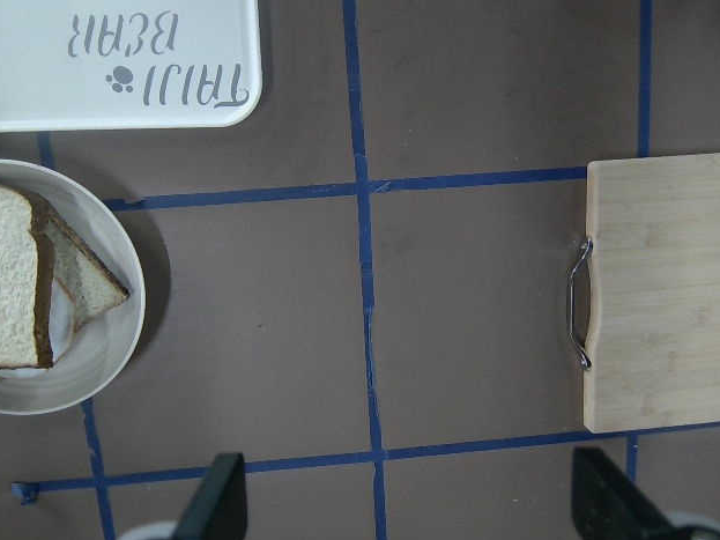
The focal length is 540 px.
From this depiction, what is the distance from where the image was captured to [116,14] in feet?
1.310

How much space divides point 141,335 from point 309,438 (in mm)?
167

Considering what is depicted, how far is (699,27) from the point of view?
42.7 centimetres

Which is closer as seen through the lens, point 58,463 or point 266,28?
point 266,28

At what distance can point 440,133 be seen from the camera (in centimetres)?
43.1

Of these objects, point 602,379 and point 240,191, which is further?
point 602,379

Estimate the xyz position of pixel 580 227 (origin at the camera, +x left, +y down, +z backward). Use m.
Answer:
(-0.186, -0.036, -0.451)

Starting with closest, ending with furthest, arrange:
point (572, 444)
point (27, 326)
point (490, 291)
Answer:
point (27, 326) < point (490, 291) < point (572, 444)

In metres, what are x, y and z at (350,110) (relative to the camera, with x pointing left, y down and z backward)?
(0.007, -0.126, -0.424)

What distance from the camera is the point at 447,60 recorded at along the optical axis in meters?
0.421

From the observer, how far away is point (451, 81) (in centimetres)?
42.4

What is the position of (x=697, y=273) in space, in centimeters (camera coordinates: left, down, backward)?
(-28.4, 0.3, -44.8)

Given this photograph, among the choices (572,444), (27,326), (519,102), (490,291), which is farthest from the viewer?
(572,444)

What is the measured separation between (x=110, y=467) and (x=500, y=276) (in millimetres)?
375

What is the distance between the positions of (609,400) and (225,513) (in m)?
0.426

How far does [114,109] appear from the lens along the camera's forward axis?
0.412m

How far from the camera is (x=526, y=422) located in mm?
482

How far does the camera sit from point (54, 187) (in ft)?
1.325

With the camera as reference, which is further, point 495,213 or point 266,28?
point 495,213

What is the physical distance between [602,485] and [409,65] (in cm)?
36.3

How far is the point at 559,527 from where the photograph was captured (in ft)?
1.657

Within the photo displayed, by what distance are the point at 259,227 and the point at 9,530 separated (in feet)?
1.150

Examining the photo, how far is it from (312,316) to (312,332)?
14mm
